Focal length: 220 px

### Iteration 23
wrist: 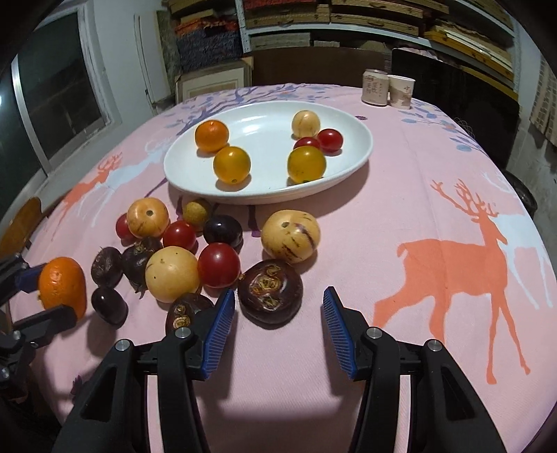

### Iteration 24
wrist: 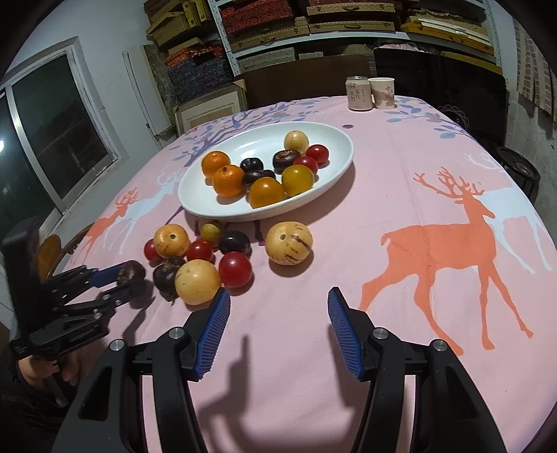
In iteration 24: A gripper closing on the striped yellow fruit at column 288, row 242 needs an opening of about 4.0 centimetres.
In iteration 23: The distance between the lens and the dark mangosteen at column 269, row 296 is 12.1 centimetres.
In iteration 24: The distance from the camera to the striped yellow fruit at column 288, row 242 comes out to 17.2 centimetres.
